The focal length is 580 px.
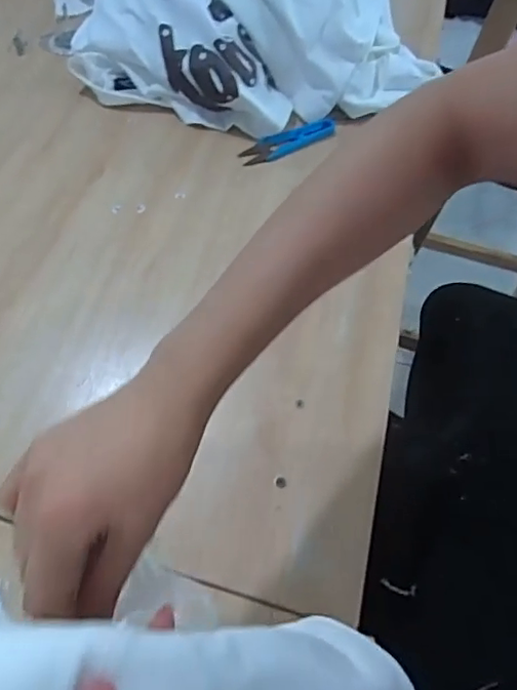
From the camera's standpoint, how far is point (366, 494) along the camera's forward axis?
46.4cm

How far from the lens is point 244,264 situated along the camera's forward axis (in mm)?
305

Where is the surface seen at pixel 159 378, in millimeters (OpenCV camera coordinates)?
(-46, 15, 272)

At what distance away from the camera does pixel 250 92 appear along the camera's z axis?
0.638m

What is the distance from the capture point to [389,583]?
46.4 centimetres

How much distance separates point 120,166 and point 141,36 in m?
0.165

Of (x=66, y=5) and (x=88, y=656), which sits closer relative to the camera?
(x=88, y=656)

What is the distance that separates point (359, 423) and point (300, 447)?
53 millimetres

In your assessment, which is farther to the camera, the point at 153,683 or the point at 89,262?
the point at 89,262

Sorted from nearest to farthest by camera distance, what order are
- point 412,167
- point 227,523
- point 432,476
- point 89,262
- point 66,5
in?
point 412,167
point 227,523
point 432,476
point 89,262
point 66,5

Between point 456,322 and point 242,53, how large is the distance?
1.375 feet

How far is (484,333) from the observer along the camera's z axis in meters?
0.689

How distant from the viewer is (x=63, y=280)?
56.7cm

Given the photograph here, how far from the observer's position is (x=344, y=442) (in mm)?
485

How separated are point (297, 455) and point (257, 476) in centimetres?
3.6

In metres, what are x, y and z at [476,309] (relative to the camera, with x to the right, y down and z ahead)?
(0.275, -0.049, 0.749)

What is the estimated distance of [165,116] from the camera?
27.08 inches

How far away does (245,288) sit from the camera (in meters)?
0.299

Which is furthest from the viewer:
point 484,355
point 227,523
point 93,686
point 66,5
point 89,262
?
point 66,5

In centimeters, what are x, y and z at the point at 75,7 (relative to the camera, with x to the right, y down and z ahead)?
(-28.2, -51.9, 82.5)

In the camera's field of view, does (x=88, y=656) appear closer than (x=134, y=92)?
Yes

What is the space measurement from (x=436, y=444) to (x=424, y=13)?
908 mm

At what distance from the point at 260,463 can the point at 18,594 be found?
235 millimetres
